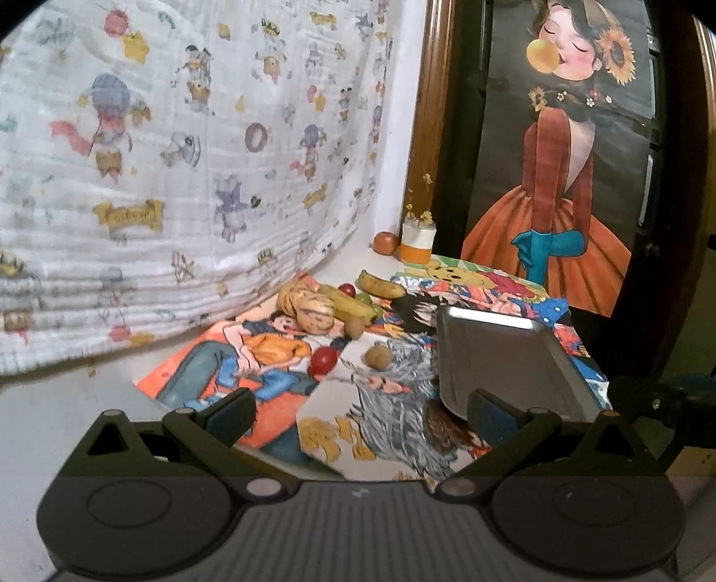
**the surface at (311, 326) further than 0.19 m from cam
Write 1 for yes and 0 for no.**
1

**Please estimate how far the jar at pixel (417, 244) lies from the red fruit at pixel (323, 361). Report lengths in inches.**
~20.4 in

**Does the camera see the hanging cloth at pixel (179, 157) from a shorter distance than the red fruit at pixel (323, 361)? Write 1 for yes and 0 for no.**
1

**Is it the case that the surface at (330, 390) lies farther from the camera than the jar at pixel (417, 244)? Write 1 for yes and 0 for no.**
0

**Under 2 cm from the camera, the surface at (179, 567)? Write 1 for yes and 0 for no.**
0

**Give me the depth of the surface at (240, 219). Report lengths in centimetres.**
~34.6 cm

